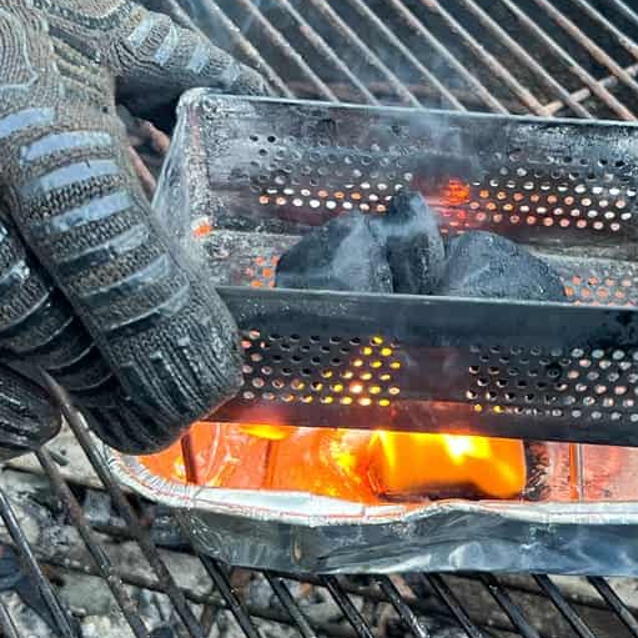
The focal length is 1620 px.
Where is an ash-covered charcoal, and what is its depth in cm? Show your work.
Pixel: (496, 270)
Edges: (445, 260), (563, 285)
Span in the image = sqrt((563 - 445)^2 + (285 - 260)^2) = 121 px
Actual span ≈ 3.6 cm
Depth = focal length * actual span / span in the image = 1620 * 3.6 / 121 = 48.2 cm
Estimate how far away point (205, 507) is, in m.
0.460
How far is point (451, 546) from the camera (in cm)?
47.1
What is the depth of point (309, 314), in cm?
45.2
